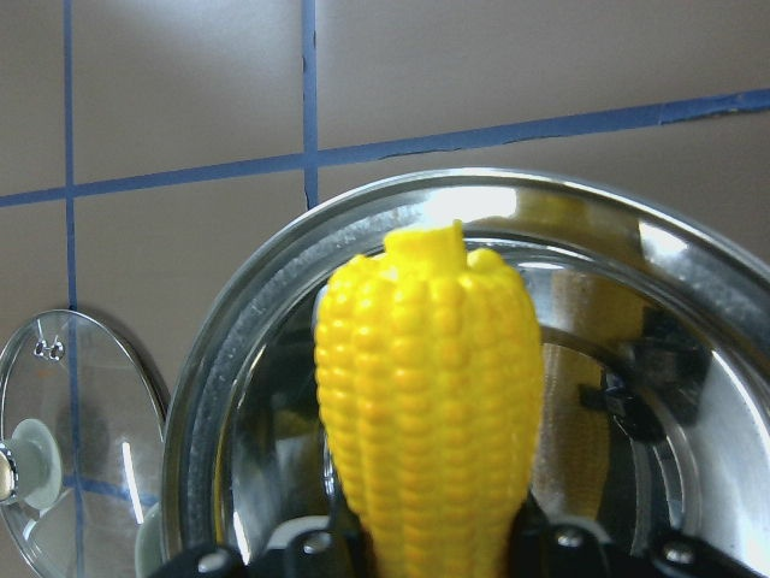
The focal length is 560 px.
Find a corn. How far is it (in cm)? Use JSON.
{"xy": [426, 397], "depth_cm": 12.0}
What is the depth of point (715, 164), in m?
0.245
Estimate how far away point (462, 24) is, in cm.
29.7
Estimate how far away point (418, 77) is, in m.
0.310
